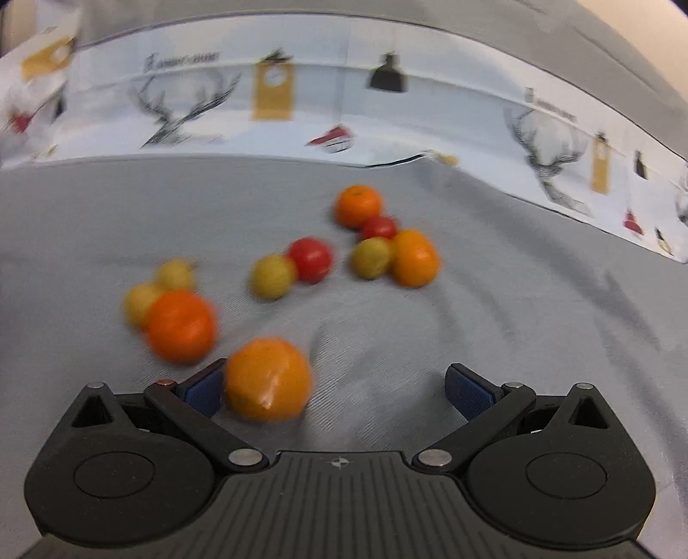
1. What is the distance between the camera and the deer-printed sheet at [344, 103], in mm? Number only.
420
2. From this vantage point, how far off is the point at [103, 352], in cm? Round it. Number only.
14
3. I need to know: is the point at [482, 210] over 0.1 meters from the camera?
yes
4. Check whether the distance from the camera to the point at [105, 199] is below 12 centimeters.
no
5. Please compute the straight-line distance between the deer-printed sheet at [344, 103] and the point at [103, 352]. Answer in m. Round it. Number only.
0.44
